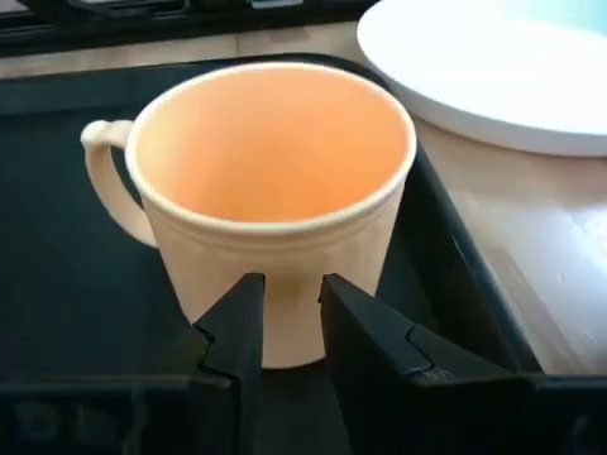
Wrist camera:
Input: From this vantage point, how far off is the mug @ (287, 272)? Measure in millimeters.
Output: 116 mm or so.
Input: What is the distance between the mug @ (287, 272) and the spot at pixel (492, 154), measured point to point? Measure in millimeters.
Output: Around 204 mm, point to point.
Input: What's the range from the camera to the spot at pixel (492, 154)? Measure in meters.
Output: Its depth is about 0.269 m.
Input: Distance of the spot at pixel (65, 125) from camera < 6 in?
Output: no
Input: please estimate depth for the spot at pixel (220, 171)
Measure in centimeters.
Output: The camera is 16.1 cm from the spot at pixel (220, 171).
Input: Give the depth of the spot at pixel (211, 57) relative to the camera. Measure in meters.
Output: It's about 0.359 m away.
